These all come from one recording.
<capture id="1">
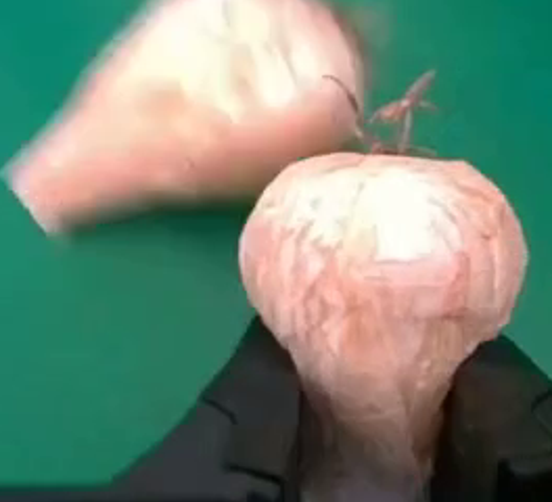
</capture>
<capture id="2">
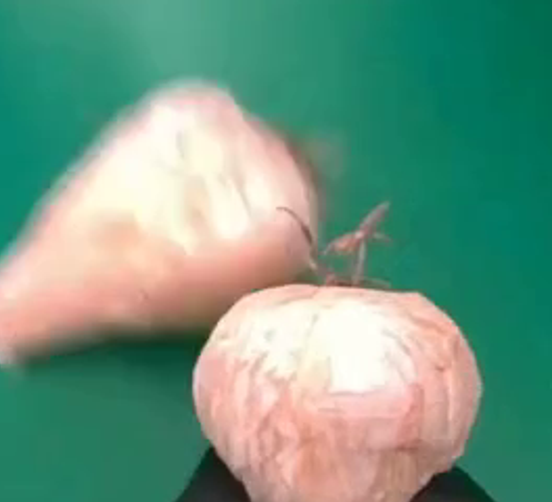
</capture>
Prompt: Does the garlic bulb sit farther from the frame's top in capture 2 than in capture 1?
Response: yes

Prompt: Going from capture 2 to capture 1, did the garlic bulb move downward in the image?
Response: no

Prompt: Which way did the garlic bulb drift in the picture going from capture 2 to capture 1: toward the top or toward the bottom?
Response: toward the top

